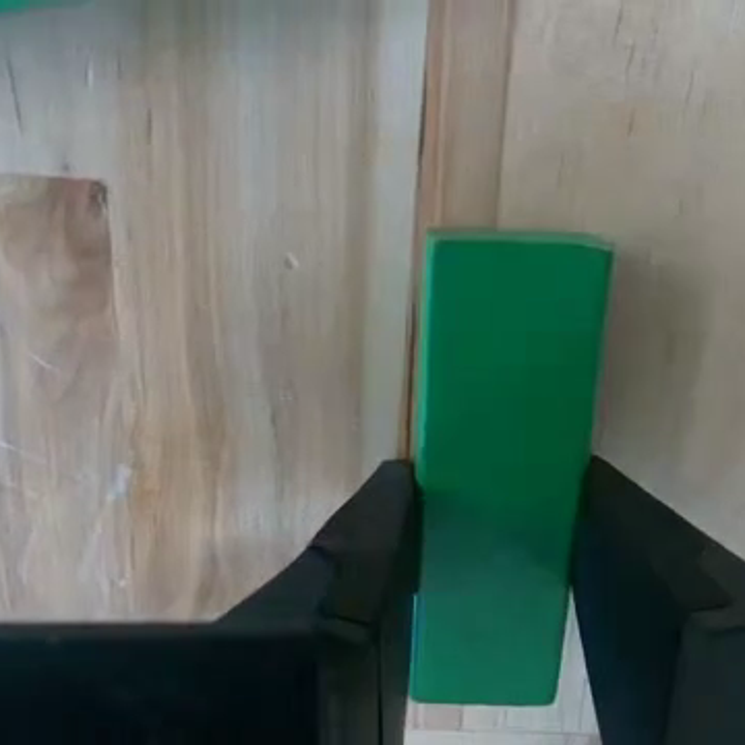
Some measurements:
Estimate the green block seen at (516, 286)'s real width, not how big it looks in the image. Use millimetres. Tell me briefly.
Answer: The green block seen at (516, 286): about 23 millimetres.
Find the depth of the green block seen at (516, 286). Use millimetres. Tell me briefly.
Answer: Somewhere near 85 millimetres.
